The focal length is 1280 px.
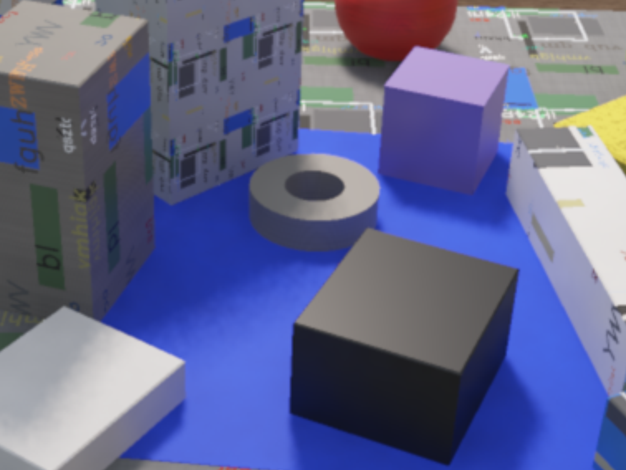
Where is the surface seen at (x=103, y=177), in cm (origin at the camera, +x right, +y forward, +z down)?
(-9.3, 56.5, -2.5)

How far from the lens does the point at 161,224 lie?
66.8 centimetres

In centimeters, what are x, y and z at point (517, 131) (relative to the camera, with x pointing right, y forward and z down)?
(10.9, 68.2, -5.5)

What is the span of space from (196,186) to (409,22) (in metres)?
0.20

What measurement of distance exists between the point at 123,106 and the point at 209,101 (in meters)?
0.10

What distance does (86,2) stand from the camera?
2.989 ft

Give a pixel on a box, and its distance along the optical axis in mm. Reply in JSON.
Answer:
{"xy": [403, 345], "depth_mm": 510}

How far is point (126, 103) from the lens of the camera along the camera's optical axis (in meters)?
0.57

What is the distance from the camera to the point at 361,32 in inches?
32.09

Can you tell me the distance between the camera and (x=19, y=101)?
0.53m

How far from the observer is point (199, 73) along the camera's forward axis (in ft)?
2.15

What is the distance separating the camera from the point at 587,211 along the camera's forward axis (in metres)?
0.62

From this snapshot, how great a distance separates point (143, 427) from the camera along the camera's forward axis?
20.82 inches
